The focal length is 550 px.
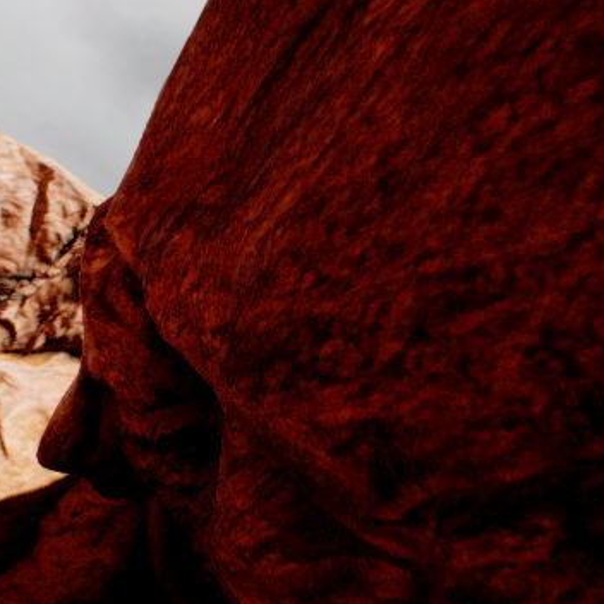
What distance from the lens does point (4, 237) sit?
36030mm

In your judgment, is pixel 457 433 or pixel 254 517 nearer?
pixel 457 433

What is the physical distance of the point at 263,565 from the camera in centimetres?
401

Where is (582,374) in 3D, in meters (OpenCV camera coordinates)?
(1.15, 0.31, 2.44)

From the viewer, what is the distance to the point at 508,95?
111 inches

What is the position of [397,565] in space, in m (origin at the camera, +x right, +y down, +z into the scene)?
(0.53, 1.53, 3.21)

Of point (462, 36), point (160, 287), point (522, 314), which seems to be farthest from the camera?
point (160, 287)

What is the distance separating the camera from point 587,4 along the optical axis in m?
2.71

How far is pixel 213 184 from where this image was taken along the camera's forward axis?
482cm

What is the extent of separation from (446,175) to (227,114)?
2504 millimetres

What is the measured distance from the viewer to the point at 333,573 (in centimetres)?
368

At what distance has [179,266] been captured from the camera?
476cm

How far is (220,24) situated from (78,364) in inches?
883

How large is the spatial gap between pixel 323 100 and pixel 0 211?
132ft

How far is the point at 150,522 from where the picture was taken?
731 inches

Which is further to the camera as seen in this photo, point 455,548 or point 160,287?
point 160,287

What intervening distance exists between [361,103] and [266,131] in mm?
1063

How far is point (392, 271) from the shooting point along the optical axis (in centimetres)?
294

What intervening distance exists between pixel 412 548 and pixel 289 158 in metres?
2.48

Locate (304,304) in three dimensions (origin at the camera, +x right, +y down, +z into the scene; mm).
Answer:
(-4, 18, 3186)

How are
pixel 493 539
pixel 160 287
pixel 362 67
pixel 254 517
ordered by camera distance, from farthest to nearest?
pixel 160 287
pixel 254 517
pixel 362 67
pixel 493 539

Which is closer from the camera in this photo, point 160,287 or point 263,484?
point 263,484

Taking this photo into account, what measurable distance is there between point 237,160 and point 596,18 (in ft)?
8.83
